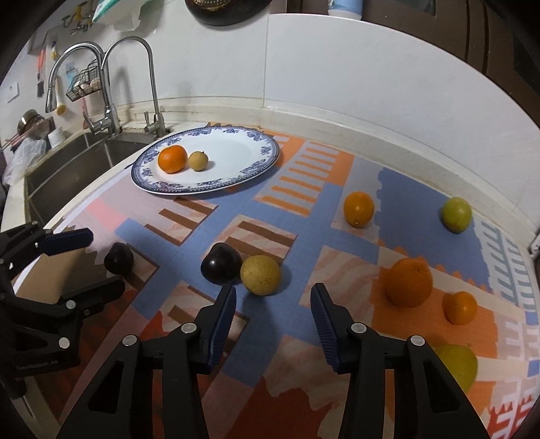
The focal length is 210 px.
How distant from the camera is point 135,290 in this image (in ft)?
0.443

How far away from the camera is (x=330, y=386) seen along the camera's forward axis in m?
0.100

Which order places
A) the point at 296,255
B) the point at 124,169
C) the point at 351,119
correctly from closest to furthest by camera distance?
the point at 296,255 < the point at 124,169 < the point at 351,119

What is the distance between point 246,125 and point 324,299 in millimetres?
384

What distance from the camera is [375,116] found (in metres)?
0.280

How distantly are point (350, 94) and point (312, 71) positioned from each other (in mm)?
76

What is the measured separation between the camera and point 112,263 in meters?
0.129

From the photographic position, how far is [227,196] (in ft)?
0.717

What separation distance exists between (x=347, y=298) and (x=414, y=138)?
30.5cm

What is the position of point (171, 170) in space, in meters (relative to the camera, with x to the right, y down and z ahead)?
(-0.131, -0.080, 0.238)

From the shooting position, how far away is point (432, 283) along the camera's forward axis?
0.120 meters

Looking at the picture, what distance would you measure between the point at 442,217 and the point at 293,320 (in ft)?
0.794

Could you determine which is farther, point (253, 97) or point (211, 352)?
point (253, 97)

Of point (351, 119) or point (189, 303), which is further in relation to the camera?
point (351, 119)

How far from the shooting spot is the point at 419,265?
0.413 feet

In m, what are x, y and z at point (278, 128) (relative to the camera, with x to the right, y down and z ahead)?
(0.010, -0.197, 0.359)

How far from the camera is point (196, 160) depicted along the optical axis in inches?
9.29

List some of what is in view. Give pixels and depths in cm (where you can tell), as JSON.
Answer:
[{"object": "dark plum", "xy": [118, 258], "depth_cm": 13.2}, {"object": "green fruit", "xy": [456, 214]}, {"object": "yellow fruit", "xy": [455, 364]}, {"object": "blue-rimmed white plate", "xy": [270, 152], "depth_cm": 27.5}, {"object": "steel sink", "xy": [78, 162]}, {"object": "white backsplash", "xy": [337, 68], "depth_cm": 24.8}]
